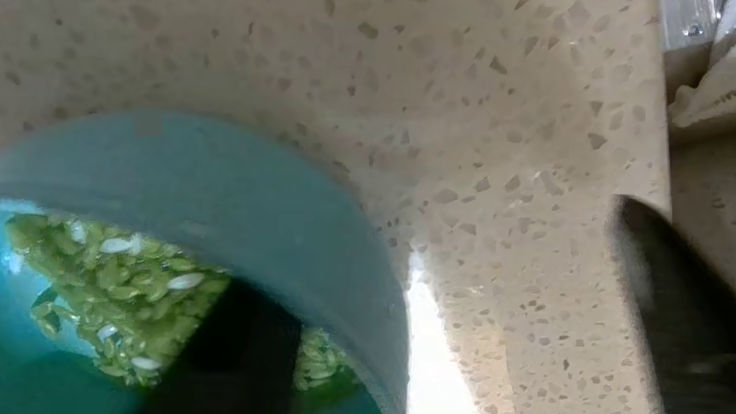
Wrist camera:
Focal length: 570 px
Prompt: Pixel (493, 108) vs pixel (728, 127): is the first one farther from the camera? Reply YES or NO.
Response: NO

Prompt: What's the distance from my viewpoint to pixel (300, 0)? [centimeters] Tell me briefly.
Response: Pixel (300, 0) sits 11.9 centimeters from the camera.

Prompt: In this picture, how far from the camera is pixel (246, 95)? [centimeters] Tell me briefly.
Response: Pixel (246, 95) is at a depth of 13.2 centimeters.

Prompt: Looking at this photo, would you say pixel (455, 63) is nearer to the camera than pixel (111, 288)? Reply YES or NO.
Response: YES

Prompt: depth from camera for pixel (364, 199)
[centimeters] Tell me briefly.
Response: Pixel (364, 199) is at a depth of 14.1 centimeters.

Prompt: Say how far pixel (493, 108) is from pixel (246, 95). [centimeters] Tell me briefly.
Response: The straight-line distance between pixel (493, 108) and pixel (246, 95) is 5.5 centimeters.

